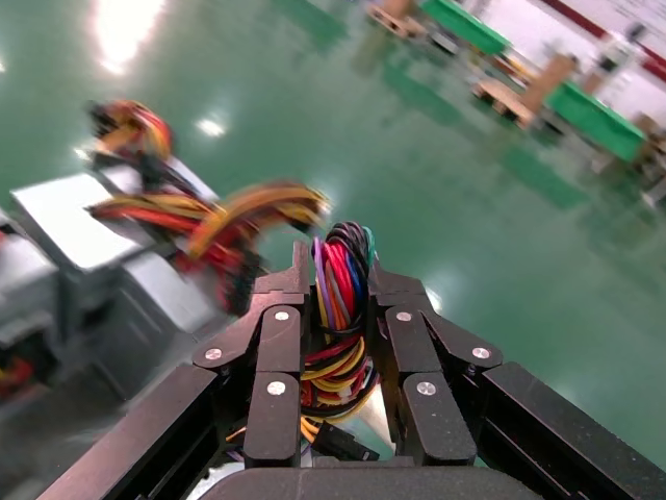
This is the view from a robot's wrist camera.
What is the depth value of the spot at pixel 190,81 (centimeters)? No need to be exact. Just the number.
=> 272
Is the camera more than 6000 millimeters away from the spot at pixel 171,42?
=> No
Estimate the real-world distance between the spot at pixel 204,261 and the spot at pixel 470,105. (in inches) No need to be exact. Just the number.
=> 210
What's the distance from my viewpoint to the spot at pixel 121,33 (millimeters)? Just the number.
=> 2683
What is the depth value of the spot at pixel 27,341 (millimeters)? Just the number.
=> 310
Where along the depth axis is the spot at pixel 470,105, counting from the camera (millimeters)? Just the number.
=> 5171
